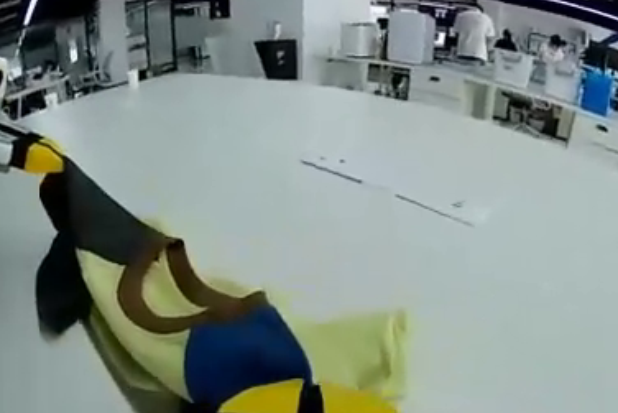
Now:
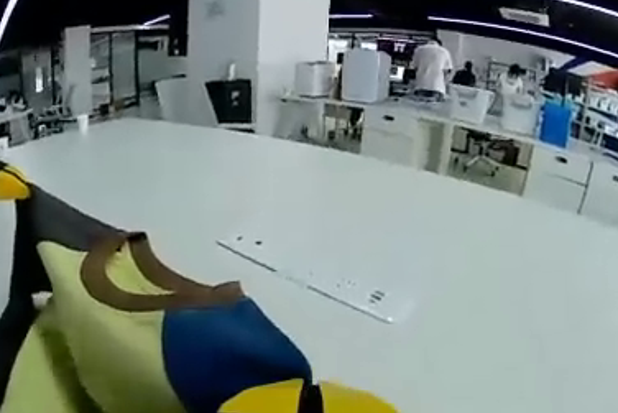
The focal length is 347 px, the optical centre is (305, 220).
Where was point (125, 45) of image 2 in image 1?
[161, 12]
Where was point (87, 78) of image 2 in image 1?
[124, 45]
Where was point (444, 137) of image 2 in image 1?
[488, 99]
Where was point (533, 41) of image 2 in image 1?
[573, 14]
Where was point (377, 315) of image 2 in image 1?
[459, 218]
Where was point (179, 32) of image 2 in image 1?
out of view
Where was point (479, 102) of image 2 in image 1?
[522, 67]
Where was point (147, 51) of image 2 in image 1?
[183, 18]
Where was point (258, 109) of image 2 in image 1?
[305, 68]
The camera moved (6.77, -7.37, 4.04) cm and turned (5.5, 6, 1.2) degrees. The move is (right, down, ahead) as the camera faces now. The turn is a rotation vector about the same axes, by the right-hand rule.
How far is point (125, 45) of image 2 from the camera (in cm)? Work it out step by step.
Match in image 1: (161, 12)
Lens distortion: too large to triangulate
Depth by eye ~ 534.3 cm
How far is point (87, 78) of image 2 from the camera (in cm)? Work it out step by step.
Match in image 1: (124, 45)
Lens distortion: too large to triangulate
Depth by eye ~ 491.3 cm
